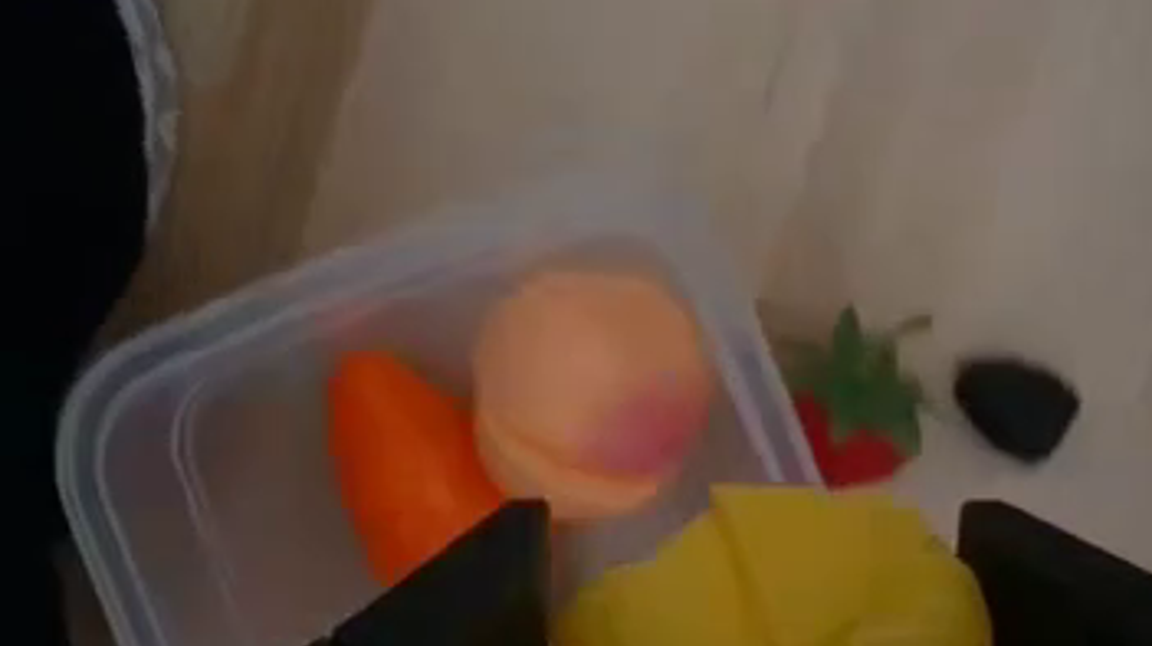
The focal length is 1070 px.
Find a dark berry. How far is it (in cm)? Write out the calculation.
Location: (1019, 408)
Opposite edges: (956, 376), (1068, 432)
Apparent size = sqrt((1068 - 956)^2 + (432 - 376)^2) = 125 px
Physical size ≈ 2.8 cm
Distance = focal length * physical size / apparent size = 1070 * 2.8 / 125 = 24.0 cm
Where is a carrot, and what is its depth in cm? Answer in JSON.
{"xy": [402, 467], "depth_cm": 22.0}
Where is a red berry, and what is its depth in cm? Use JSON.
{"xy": [851, 398], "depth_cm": 24.4}
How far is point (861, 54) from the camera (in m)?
0.25
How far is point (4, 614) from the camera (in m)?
0.22
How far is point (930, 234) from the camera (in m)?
0.25
